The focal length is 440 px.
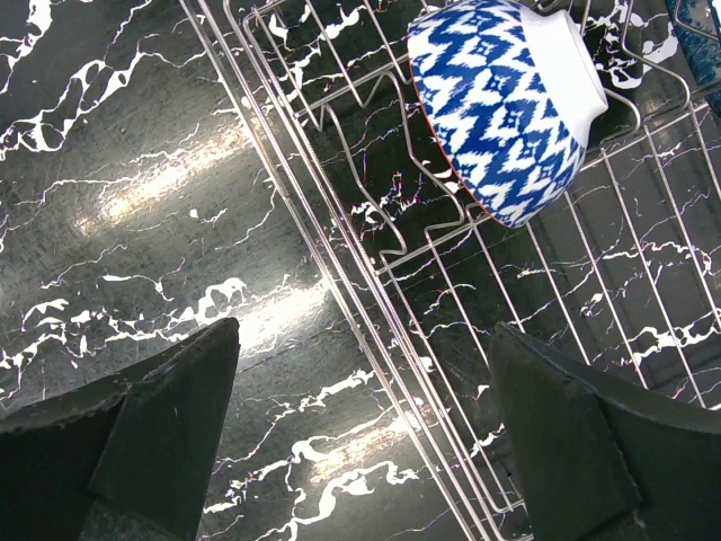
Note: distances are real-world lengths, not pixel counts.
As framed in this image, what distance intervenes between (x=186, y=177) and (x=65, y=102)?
0.09 metres

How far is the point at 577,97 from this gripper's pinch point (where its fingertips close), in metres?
0.14

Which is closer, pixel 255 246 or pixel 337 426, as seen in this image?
pixel 255 246

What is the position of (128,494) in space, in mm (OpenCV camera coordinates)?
(-45, 42, 83)

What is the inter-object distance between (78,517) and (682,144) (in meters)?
0.37

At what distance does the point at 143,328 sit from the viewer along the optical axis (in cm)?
31.2

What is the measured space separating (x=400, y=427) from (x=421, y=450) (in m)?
0.02

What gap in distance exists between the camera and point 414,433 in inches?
12.81

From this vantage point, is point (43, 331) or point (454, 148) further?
point (43, 331)

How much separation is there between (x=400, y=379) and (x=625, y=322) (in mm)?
167

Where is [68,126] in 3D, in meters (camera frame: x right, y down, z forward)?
(-0.198, -0.099, 0.290)

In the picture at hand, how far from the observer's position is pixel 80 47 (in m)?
0.28

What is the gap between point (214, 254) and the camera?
11.98 inches

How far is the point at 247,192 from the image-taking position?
298mm

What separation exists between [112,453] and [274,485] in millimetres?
284

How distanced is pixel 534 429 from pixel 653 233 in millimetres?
263

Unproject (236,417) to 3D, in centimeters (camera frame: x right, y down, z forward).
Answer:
(-9.5, 10.4, 32.2)

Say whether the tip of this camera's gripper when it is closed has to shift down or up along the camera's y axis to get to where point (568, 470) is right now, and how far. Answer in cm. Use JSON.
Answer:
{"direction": "down", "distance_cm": 2.1}

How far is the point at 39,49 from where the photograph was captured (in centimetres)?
28.3

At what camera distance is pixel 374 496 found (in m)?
0.33

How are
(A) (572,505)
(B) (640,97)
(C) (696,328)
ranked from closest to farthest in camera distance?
(A) (572,505), (B) (640,97), (C) (696,328)

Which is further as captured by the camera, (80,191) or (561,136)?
(80,191)

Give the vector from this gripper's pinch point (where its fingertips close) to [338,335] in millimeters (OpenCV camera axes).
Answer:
(-17, 23, 165)

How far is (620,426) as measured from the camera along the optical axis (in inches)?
2.80

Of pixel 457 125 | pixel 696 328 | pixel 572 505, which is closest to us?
pixel 572 505

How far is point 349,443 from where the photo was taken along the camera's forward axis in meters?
0.33

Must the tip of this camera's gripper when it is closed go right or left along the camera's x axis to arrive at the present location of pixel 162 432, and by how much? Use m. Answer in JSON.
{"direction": "left", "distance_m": 0.043}
